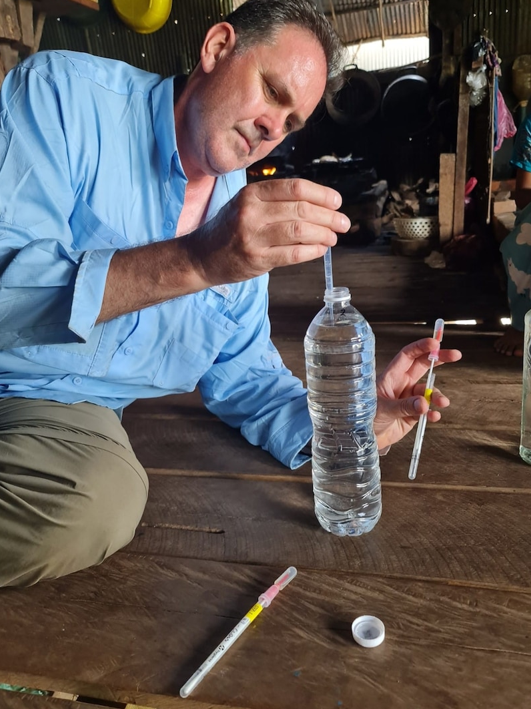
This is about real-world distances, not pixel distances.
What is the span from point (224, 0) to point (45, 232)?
5.43m

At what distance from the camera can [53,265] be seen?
96 cm

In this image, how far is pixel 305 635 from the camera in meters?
0.94

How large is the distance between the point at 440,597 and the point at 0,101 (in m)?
1.26

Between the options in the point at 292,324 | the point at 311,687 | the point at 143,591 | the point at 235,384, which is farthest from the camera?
the point at 292,324

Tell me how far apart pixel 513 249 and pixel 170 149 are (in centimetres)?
166

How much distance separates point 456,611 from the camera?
38.0 inches

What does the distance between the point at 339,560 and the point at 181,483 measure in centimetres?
48

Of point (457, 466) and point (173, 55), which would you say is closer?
point (457, 466)

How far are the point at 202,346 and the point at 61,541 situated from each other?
0.63 meters

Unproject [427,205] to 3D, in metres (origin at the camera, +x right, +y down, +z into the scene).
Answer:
(1.22, -1.12, 4.37)

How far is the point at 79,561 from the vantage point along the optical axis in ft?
3.59

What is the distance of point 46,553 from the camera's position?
1.04m

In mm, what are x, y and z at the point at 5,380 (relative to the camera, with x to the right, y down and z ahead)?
(-561, 57, 1252)

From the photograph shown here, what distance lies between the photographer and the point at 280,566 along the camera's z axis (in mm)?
1102

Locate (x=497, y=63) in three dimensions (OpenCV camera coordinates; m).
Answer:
(1.53, -1.92, 3.80)

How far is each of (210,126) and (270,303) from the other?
2.05m

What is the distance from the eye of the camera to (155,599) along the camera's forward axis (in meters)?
1.04

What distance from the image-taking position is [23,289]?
0.96m

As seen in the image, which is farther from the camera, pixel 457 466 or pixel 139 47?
pixel 139 47

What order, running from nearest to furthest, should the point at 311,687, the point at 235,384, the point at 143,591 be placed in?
the point at 311,687, the point at 143,591, the point at 235,384

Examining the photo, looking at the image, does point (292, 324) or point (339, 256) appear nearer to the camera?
point (292, 324)

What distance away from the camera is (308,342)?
4.59 feet
